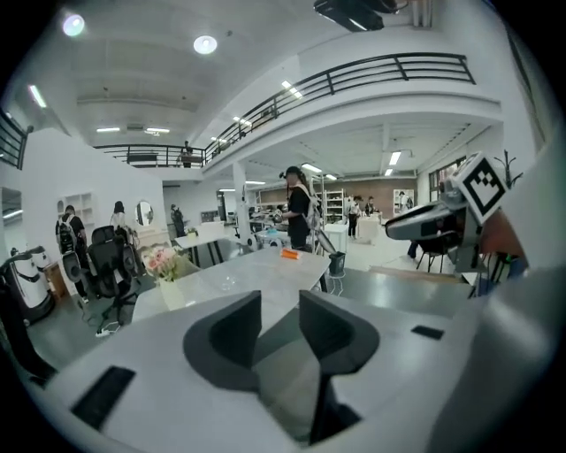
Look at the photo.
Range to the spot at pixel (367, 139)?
Close to 2480 millimeters.
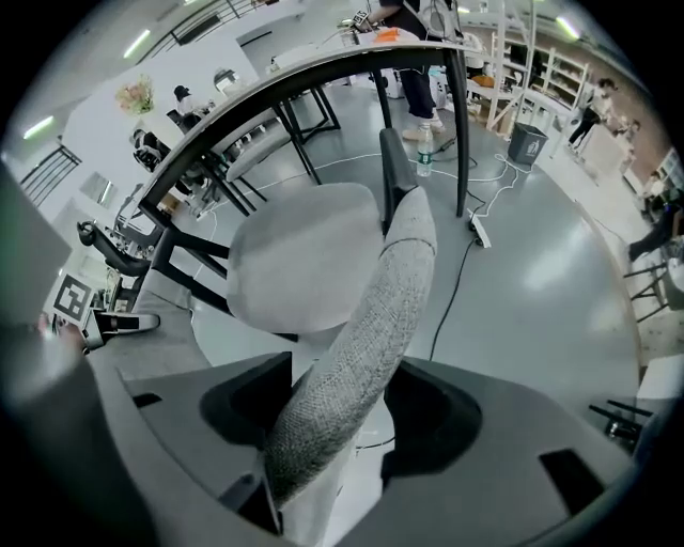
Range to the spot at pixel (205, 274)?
Close to 1187 millimeters.
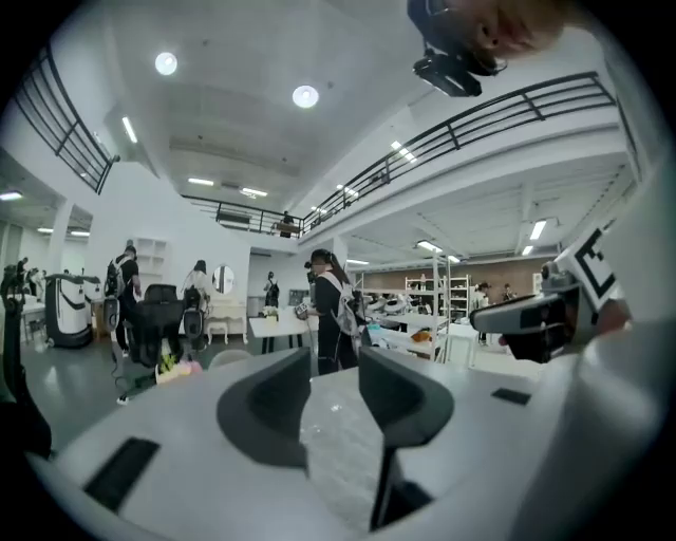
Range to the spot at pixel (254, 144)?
Close to 4203 millimeters.
